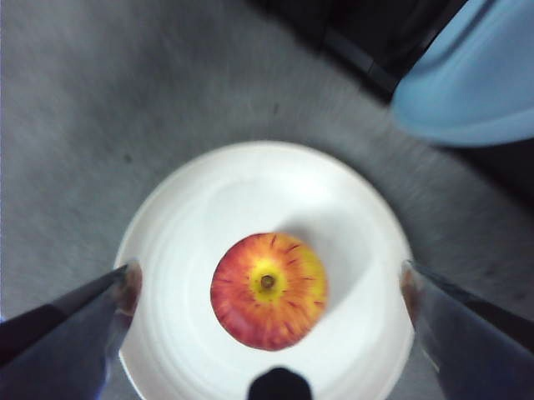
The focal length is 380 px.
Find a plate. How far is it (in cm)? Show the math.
Position in the image: (251, 192)
Edge pixels: (264, 142), (264, 372)
Apparent span = 372 − 142 = 230 px
Physical span ≈ 16.1 cm
Distance from the camera = focal length × physical span ÷ apparent span = 380 × 16.1 ÷ 230 = 26.6 cm
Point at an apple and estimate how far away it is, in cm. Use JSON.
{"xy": [267, 288], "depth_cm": 20.4}
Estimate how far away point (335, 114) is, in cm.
29.2
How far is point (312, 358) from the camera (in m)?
0.260
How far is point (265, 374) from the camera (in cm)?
26.0
